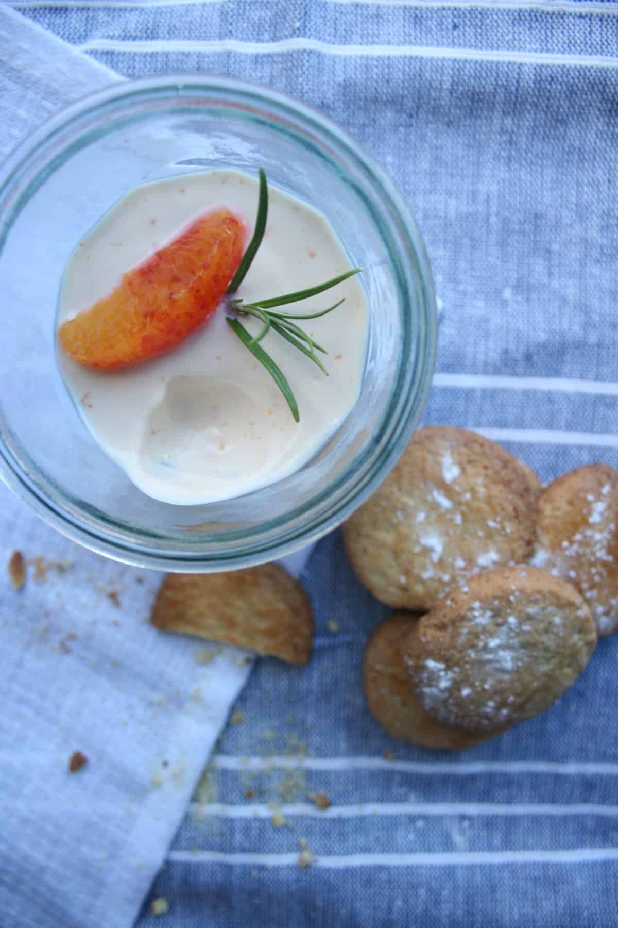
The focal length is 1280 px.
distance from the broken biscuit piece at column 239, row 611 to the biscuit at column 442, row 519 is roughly 0.06 m
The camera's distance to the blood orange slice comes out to 0.28 m.
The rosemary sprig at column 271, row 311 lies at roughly 0.28 m from the camera.
